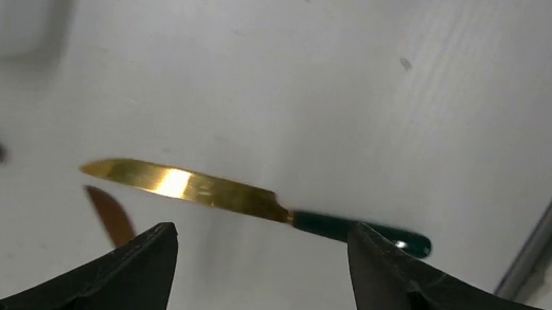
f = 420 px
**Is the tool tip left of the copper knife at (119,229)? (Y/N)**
N.

